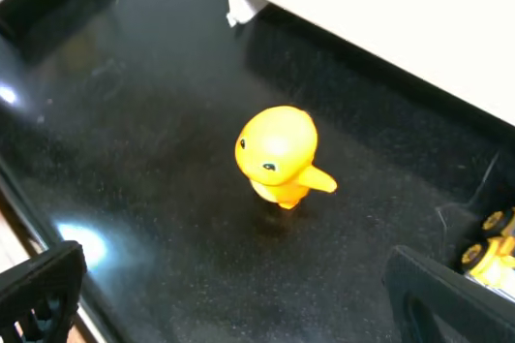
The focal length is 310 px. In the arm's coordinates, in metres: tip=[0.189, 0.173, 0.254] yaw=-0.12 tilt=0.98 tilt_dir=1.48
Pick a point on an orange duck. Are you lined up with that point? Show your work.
Orange duck: pixel (282, 159)
Going straight down, the gripper lands at: (237, 327)
Error right in the image: about 0.037 m
Error up in the image: about 0.115 m
Image right, in the arm's axes = (cos(yaw), sin(yaw)) = (cos(-0.12), sin(-0.12)) = (0.993, -0.120)
Image up, in the arm's axes = (-sin(yaw), cos(yaw)) = (0.120, 0.993)
Move = error right * image right + error up * image up = 0.037 * (0.993, -0.120) + 0.115 * (0.120, 0.993) = (0.051, 0.110) m
Goal = tip + move = (0.189, 0.173) + (0.051, 0.110) = (0.240, 0.283) m
Length of the move = sqrt(0.051^2 + 0.110^2) = 0.121 m
Lined up (within 0.02 m)? 0.121 >= 0.02, so no
